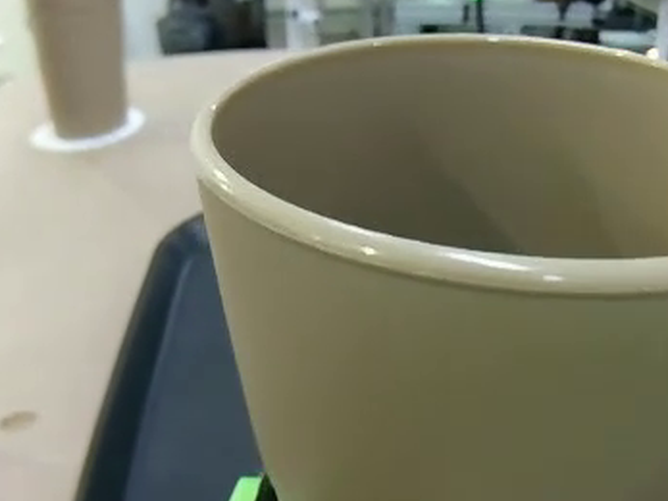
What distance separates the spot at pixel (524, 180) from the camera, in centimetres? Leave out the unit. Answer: 11.8
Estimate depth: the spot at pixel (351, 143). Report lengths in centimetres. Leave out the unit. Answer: 11.4
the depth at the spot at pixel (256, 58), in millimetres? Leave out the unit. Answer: 743
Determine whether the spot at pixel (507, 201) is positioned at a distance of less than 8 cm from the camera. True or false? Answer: False.
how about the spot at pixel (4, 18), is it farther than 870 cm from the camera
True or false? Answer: False.
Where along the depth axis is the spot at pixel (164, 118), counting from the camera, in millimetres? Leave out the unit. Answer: 582
